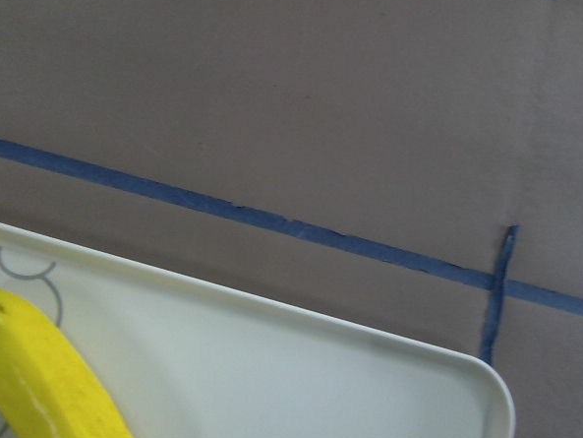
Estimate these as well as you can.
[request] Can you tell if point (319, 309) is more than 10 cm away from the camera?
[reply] yes
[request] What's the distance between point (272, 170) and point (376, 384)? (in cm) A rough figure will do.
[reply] 13 cm
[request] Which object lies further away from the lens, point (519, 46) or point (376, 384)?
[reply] point (519, 46)
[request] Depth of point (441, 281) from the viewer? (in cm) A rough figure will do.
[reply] 26 cm
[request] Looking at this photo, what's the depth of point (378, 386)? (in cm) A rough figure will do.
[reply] 25 cm
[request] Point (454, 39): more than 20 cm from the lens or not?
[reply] yes
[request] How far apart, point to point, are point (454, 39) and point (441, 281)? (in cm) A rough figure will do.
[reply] 15 cm
